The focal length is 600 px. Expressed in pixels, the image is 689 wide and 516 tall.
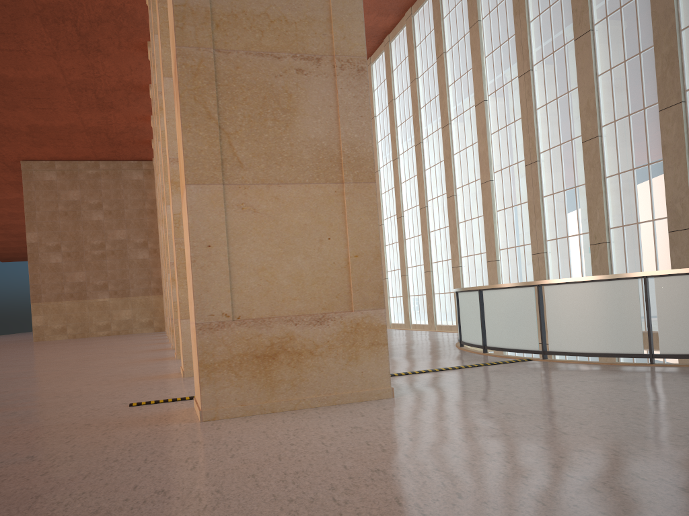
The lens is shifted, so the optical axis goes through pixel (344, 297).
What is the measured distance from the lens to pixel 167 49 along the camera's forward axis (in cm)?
1520

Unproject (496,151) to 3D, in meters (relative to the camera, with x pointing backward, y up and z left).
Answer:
(-25.56, 6.25, -6.51)

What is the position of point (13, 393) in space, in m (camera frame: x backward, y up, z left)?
(-14.34, -2.33, 7.98)

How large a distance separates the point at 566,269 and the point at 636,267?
10.8 ft

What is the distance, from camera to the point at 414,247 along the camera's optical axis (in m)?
34.1

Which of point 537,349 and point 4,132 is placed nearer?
point 537,349

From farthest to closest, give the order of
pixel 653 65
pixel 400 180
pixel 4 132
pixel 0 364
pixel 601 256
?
pixel 4 132 > pixel 400 180 > pixel 0 364 > pixel 601 256 > pixel 653 65

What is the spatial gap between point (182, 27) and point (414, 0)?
86.1 ft

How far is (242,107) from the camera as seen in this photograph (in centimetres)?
914

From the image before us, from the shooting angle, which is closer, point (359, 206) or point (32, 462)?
point (32, 462)

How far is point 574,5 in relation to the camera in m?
20.2

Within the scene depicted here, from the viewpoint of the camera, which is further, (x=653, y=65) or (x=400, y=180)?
(x=400, y=180)

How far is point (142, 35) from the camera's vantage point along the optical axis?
109 feet

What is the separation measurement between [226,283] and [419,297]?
84.8ft

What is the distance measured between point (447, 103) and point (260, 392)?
23.7 m

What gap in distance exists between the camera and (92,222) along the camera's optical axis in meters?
58.5

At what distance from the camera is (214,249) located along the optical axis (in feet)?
29.3

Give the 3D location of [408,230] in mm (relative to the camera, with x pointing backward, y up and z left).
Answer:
(-34961, 3892, -3734)

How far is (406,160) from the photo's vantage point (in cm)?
3457

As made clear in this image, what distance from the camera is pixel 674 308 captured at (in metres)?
10.9

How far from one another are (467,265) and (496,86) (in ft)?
26.8

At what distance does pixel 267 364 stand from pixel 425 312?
82.0 feet

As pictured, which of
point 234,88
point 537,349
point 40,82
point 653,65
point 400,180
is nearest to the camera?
point 234,88
